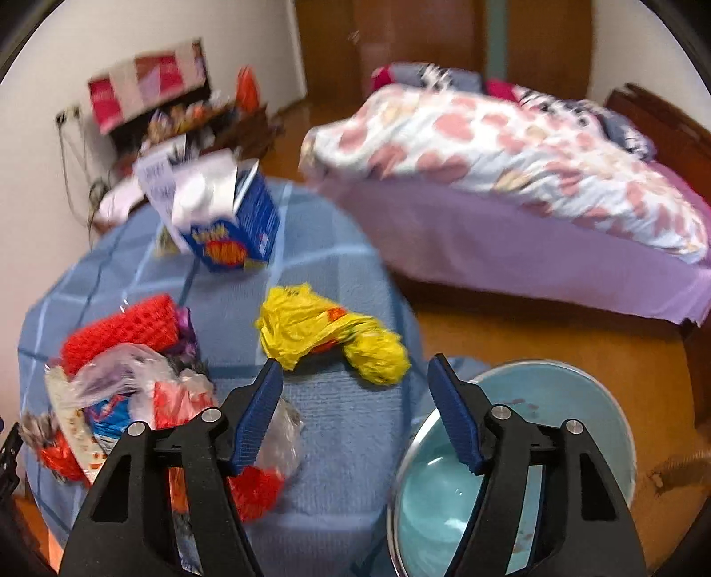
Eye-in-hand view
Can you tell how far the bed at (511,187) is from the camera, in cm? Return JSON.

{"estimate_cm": 51.1}

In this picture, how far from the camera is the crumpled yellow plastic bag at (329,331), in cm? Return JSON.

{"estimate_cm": 16.1}

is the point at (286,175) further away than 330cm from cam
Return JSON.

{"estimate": false}

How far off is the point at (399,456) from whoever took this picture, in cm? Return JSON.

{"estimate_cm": 14.3}

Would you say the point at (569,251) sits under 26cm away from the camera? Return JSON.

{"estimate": false}

